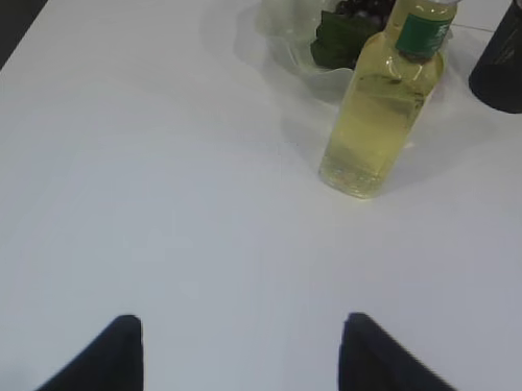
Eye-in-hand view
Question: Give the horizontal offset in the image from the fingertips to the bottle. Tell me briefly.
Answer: Looks like 0.12 m right.

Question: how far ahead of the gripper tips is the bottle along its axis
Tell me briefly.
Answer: About 0.28 m.

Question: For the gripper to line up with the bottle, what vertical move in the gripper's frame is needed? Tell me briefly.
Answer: I'd say 0.04 m up.

